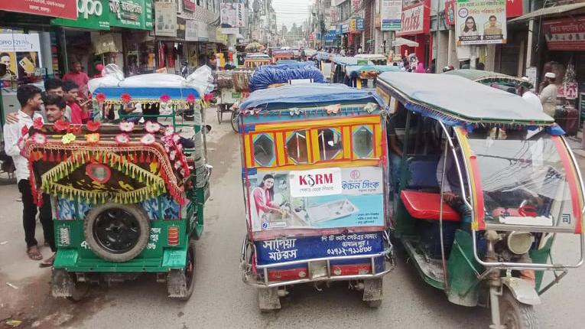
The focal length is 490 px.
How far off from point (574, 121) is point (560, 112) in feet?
1.59

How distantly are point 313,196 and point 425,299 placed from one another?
1770 mm

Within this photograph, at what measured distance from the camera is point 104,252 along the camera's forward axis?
4762mm

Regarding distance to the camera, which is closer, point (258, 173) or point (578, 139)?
point (258, 173)

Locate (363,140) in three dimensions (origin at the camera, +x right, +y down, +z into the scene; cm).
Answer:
(67, -23, 464)

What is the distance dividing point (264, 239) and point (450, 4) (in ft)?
61.0

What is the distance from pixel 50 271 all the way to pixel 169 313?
72.6 inches

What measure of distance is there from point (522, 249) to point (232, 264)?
11.0 ft

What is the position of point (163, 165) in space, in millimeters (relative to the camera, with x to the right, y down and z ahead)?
(-1173, 10, 4492)

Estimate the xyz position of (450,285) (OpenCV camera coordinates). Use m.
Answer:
(1.46, 1.13, 4.60)

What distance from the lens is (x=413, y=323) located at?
4781 mm

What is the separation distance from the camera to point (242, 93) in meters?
16.7

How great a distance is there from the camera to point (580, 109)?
12.8 m

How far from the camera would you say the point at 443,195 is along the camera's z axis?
194 inches

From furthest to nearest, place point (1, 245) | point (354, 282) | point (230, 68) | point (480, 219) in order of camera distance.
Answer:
point (230, 68) > point (1, 245) > point (354, 282) > point (480, 219)

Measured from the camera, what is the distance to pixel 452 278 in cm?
459

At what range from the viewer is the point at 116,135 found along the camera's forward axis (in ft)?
15.2

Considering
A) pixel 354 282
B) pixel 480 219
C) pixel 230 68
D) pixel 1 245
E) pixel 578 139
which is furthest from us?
pixel 230 68

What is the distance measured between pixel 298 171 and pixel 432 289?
2.16 metres

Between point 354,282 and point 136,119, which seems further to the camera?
point 136,119

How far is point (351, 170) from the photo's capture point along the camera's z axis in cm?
465

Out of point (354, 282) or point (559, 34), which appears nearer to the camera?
point (354, 282)

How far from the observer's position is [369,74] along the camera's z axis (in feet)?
48.0
